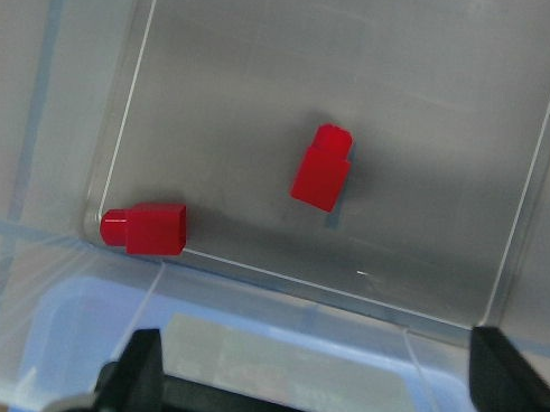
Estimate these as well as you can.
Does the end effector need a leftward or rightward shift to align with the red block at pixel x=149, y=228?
Pretty sure it's left.
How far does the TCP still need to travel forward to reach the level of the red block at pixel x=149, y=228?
About 19.3 centimeters.
